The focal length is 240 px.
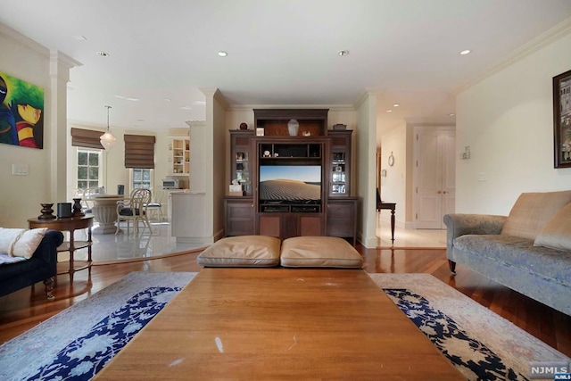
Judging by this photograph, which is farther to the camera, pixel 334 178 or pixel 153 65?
pixel 334 178

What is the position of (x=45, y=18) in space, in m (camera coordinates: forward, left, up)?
(2.36, 2.32, 1.67)

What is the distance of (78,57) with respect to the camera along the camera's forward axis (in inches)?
123

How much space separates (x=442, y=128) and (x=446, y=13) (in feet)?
14.1

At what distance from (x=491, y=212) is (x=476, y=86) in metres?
1.89

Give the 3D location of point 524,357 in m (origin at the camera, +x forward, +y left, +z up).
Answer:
(1.42, -1.39, -0.97)

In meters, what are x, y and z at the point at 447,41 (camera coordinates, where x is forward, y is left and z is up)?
(2.70, -1.79, 1.65)

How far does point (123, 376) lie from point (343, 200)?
404cm

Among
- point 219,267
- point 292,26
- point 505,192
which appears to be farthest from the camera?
point 505,192

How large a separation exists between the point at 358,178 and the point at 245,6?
11.5 feet

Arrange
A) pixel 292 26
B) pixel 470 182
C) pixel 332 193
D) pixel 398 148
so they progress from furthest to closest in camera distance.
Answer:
pixel 398 148 → pixel 332 193 → pixel 470 182 → pixel 292 26

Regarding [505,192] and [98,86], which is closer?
[505,192]

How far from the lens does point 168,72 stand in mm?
3529

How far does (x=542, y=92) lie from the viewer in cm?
271

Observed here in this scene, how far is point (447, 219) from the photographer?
9.32 ft

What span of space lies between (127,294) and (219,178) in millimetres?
2612

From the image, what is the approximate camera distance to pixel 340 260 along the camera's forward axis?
1.77m

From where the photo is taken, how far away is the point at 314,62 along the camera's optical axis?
3.20 metres

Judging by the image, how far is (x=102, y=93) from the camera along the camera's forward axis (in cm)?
441

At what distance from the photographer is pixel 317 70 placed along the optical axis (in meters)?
3.39

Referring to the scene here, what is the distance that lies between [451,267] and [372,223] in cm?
140

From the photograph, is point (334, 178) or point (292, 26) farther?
point (334, 178)

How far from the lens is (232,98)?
14.9ft
